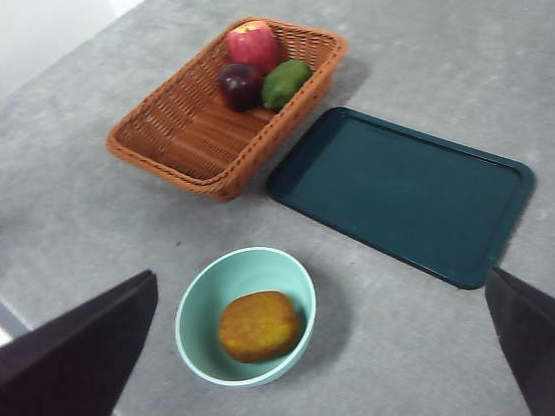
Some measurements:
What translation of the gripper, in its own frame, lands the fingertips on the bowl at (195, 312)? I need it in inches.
4.5 inches to the left, then 7.4 inches down, then 9.0 inches forward
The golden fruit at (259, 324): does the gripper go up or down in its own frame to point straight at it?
down
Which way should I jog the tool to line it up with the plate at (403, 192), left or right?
right
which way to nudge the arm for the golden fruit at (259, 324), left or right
left
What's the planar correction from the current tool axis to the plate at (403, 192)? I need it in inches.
3.5 inches to the right, then 4.9 inches down
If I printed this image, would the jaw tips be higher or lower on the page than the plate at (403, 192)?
lower
